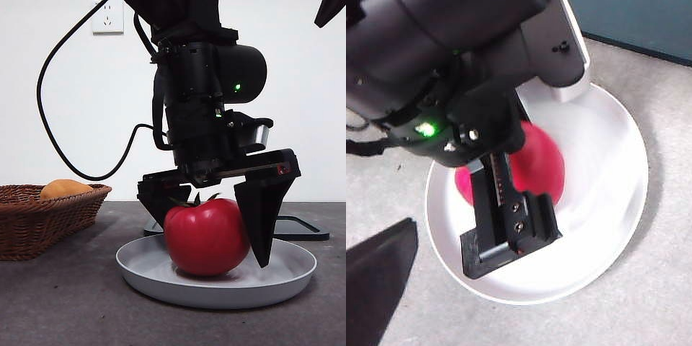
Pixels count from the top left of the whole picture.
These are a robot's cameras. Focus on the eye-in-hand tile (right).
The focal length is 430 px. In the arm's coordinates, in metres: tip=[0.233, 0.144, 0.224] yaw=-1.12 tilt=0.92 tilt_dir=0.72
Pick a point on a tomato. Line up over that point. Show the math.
Tomato: pixel (540, 161)
Going straight down, the gripper lands at: (671, 309)
Offset right in the picture ≈ -0.072 m
Offset up in the picture ≈ 0.092 m
Picture right, in the arm's axes = (cos(yaw), sin(yaw)) = (cos(-1.12), sin(-1.12)) = (0.436, -0.900)
Picture up, in the arm's axes = (-sin(yaw), cos(yaw)) = (0.900, 0.436)
Move = offset right × picture right + offset up × picture up = -0.072 × (0.436, -0.900) + 0.092 × (0.900, 0.436) = (0.051, 0.105) m
Target = tip + move = (0.233, 0.144) + (0.051, 0.105) = (0.284, 0.249) m
Length of the move = √(0.051² + 0.105²) = 0.117 m
Lined up already (within 0.02 m)? 0.117 ≥ 0.02, so no
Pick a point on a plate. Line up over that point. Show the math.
Plate: pixel (614, 186)
Going straight down, the gripper lands at: (671, 309)
Offset right in the picture ≈ -0.033 m
Offset up in the picture ≈ 0.086 m
Picture right, in the arm's axes = (cos(yaw), sin(yaw)) = (cos(-1.12), sin(-1.12)) = (0.436, -0.900)
Picture up, in the arm's axes = (-sin(yaw), cos(yaw)) = (0.900, 0.436)
Move = offset right × picture right + offset up × picture up = -0.033 × (0.436, -0.900) + 0.086 × (0.900, 0.436) = (0.063, 0.067) m
Target = tip + move = (0.233, 0.144) + (0.063, 0.067) = (0.296, 0.211) m
Length of the move = √(0.063² + 0.067²) = 0.092 m
Lined up already (within 0.02 m)? 0.092 ≥ 0.02, so no
